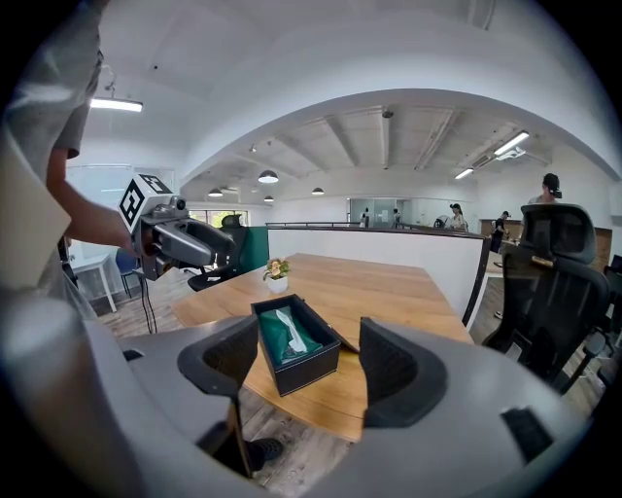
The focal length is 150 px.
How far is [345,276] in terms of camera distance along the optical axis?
78.9 centimetres

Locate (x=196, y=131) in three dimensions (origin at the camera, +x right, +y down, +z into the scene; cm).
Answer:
(-229.7, -224.4, 202.2)

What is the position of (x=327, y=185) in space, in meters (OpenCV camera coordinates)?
(0.610, -2.552, 6.025)

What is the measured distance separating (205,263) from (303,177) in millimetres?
6773

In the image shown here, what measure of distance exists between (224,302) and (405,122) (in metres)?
4.623

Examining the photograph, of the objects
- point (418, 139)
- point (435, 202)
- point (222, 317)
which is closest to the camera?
point (222, 317)

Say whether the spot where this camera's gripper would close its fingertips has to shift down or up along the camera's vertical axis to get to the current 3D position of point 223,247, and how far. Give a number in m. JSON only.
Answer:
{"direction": "up", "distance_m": 0.049}

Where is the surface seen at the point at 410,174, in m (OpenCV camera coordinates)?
(3.729, -2.685, 4.703)

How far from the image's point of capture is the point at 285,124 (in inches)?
55.02

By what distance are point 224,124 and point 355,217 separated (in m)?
5.298

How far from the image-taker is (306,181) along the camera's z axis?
6.207 meters

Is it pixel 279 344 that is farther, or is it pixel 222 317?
pixel 222 317

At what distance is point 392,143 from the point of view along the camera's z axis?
3.691 m

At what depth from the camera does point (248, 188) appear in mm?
6069

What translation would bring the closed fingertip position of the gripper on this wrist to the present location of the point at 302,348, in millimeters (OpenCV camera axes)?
(-10, 127, 118)

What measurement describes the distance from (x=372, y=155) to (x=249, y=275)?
5669mm

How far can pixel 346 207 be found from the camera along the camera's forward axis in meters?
5.803

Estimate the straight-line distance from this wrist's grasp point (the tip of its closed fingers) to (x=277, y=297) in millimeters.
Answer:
502

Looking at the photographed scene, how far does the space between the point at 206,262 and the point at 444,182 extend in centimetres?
694.1

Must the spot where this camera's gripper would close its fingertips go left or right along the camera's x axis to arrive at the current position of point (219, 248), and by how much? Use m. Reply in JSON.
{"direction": "left", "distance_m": 0.153}

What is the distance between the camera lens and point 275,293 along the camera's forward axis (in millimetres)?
597

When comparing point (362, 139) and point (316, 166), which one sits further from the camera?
point (316, 166)

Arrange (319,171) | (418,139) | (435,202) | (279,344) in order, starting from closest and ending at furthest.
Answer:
(279,344) → (418,139) → (435,202) → (319,171)

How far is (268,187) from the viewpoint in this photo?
6690 mm

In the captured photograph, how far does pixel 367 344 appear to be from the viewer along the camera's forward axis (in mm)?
72

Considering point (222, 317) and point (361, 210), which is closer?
point (222, 317)

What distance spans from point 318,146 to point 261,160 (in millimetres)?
1955
